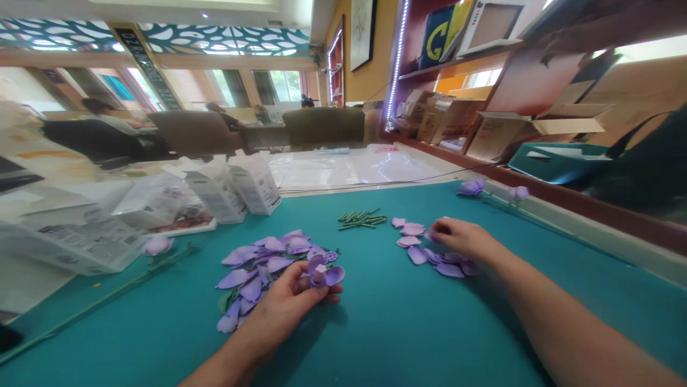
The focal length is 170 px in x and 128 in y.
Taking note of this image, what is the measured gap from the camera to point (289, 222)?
46.2 centimetres

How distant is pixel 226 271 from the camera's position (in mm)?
325

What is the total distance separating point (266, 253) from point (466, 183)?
63.4 centimetres

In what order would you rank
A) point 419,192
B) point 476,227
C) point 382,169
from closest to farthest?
point 476,227, point 419,192, point 382,169

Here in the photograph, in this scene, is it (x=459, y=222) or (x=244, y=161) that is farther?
(x=244, y=161)

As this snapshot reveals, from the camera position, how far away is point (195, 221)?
0.470 meters

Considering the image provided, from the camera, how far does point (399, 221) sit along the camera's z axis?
1.457ft

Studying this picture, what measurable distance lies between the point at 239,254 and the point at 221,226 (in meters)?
0.162

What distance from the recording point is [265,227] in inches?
17.63

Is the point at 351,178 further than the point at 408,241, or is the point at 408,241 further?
the point at 351,178

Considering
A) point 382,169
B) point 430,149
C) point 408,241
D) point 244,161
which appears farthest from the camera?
point 430,149

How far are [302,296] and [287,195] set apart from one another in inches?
18.03

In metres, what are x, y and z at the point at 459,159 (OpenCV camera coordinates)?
(0.513, -0.200, 0.738)

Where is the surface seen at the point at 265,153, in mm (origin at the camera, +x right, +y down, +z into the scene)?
(-206, -144, 455)

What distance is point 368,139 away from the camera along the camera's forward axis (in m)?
1.789

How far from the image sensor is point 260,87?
19.514 feet

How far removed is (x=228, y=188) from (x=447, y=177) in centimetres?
79.6

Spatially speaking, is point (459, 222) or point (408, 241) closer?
point (459, 222)

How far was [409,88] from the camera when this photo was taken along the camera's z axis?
1149 millimetres

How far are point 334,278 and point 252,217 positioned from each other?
1.226 ft

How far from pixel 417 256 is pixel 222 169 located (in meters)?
0.499

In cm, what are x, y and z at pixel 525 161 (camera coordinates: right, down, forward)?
(56.9, -13.5, 52.4)

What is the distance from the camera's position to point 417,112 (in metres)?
1.026
